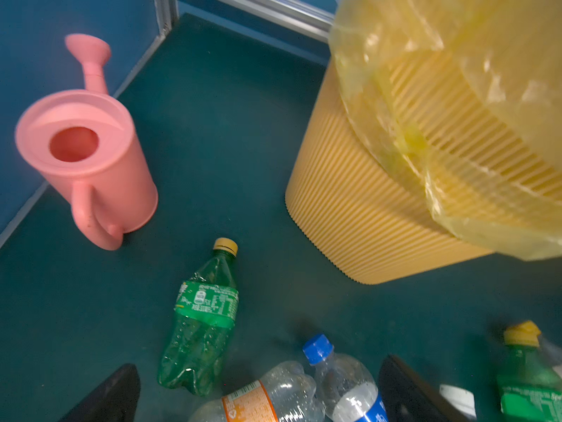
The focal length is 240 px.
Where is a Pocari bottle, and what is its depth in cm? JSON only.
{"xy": [348, 393], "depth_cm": 22.8}
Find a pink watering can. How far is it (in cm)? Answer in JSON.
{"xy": [77, 136], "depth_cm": 22.2}
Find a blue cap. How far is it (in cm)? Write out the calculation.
Pixel: (317, 348)
Opposite edges: (306, 357), (329, 341)
Span in pixels = √((329 − 306)² + (357 − 341)²) = 28 px
Real span ≈ 2.8 cm
Depth = focal length × real span ÷ span in pixels = 240 × 2.8 ÷ 28 = 24.0 cm
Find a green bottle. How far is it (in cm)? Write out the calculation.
Pixel: (206, 303)
Opposite edges: (175, 307), (234, 322)
Span in pixels = √((234 − 175)² + (322 − 307)²) = 61 px
Real span ≈ 6.5 cm
Depth = focal length × real span ÷ span in pixels = 240 × 6.5 ÷ 61 = 25.6 cm
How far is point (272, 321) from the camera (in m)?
0.294
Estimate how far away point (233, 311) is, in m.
0.249
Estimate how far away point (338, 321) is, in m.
0.310
